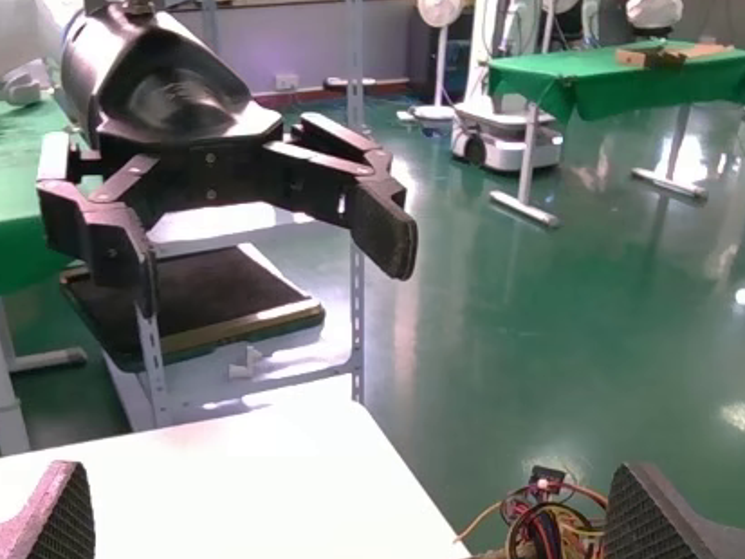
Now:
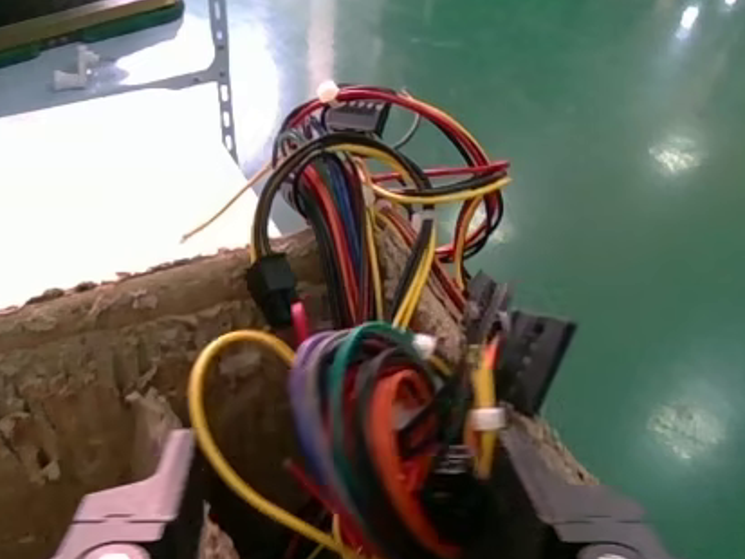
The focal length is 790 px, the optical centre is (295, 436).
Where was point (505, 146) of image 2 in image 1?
[589, 412]
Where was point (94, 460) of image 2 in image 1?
out of view
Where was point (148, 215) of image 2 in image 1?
[341, 489]
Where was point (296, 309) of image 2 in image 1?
out of view
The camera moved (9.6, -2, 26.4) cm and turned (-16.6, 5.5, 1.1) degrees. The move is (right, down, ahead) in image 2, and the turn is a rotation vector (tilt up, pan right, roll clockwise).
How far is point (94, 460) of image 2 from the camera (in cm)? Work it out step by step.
In image 1: out of view, so can't triangulate
Depth ≈ 25.9 cm
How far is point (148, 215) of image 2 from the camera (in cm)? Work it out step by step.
In image 1: (341, 489)
Lens distortion: small
With the camera's turn undone = (341, 489) rotated by (16.6, -5.5, -1.1) degrees = (264, 257)
Disparity in x = 264 - 148 = 116 px
Pixels from centre = 264 - 295 = -31 px
Depth = (focal length * move right - pixels from centre * move ahead) / disparity = (790 * 9.6 - (-31) * 26.4) / 116 = (7584 - (-818.4)) / 116 = 8402.4 / 116 = 72.4 cm
